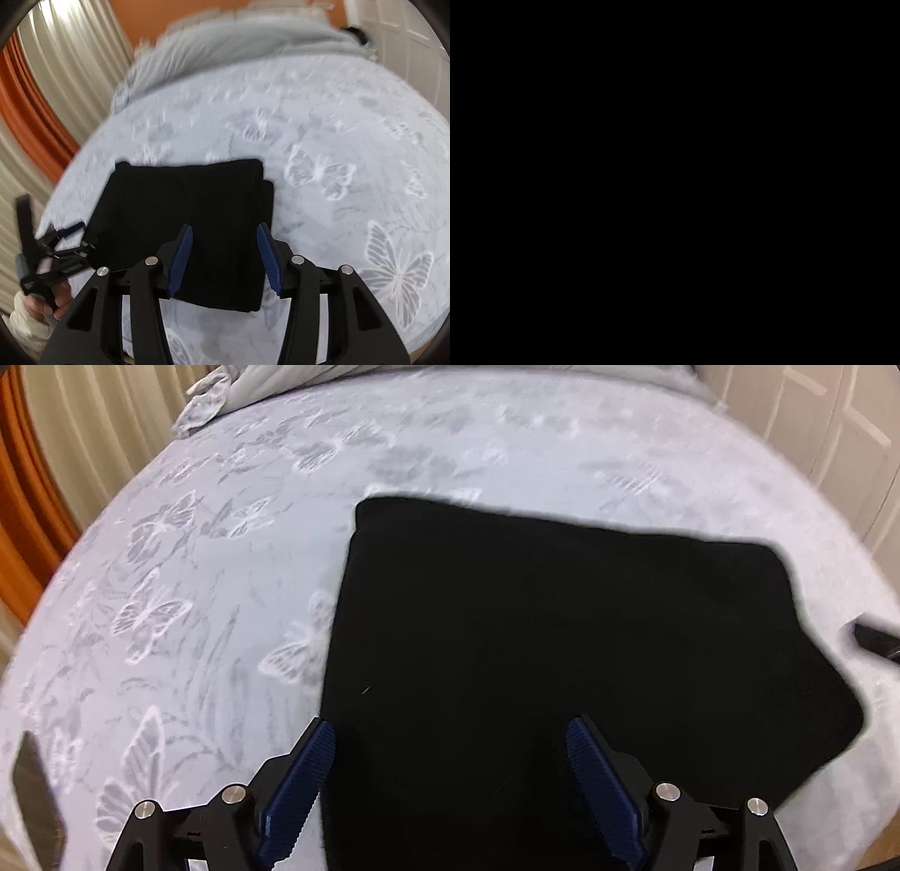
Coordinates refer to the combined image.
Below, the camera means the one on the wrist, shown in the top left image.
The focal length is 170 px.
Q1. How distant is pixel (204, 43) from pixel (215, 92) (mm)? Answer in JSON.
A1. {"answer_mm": 442}

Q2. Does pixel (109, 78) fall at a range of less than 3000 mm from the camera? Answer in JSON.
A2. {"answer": true}

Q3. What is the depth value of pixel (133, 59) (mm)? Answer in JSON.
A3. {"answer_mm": 1687}

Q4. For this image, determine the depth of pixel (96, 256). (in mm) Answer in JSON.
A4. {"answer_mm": 164}

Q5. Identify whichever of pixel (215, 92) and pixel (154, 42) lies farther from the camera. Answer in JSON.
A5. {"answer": "pixel (154, 42)"}

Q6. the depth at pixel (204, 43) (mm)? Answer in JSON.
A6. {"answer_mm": 676}

